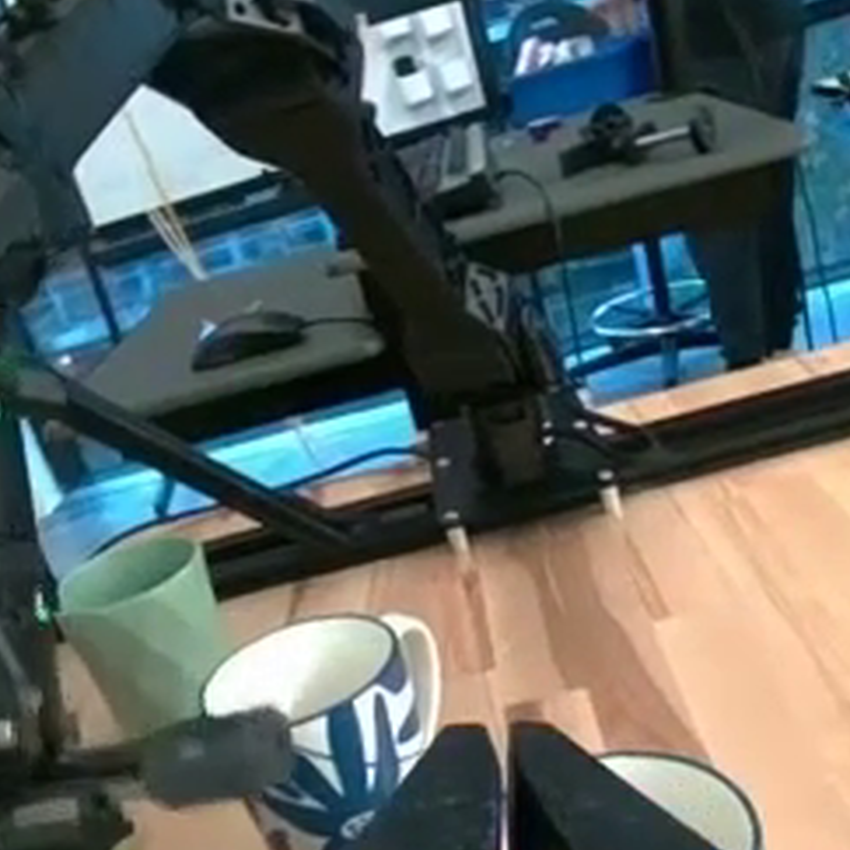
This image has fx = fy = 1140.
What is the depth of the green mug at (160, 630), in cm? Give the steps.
Real size: about 7.6 cm
Opposite edges: (82, 657), (214, 612)
Size in the image = sqrt((214 - 82)^2 + (657 - 612)^2) = 139 px
Distance = focal length * real size / size in the image = 1140 * 7.6 / 139 = 62.3 cm
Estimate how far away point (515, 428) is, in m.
0.772
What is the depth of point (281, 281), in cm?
139.7
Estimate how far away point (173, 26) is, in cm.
44.4
